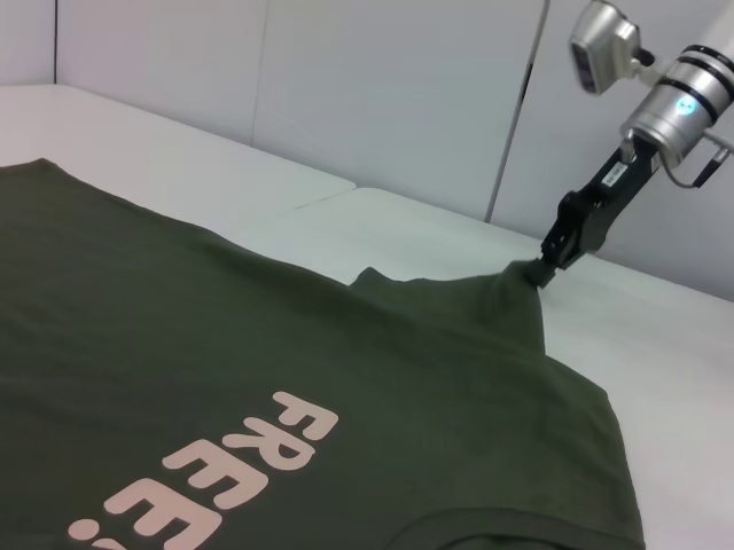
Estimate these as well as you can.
relative depth the surface at (669, 203) wrt the surface at (195, 262): 19.1 cm
depth reading for the surface at (242, 360): 48.4 cm
estimated 3D distance, the surface at (242, 360) to the surface at (379, 389): 9.7 cm
